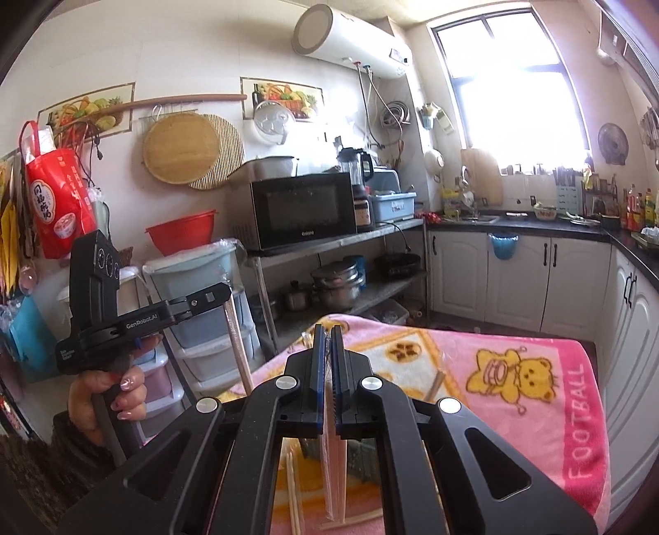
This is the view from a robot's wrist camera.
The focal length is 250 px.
How far does the camera sit from the basket at (365, 458)? Reply in plain English.
About 249 millimeters.
How much is the distance from the microwave at (304, 214) to the pink blanket at (514, 395)? Reply in plain English.
Straight line: 866 millimeters.
Say which is more distant from the camera: the microwave at (304, 214) or the pink blanket at (514, 395). Reply in plain English.
The microwave, it's more distant.
Relative to the camera, is the surface at (278, 112) nearer than the surface at (344, 398)? True or false?
false
Is distance camera to the surface at (299, 77) smaller than 600 millimeters? True or false?
false
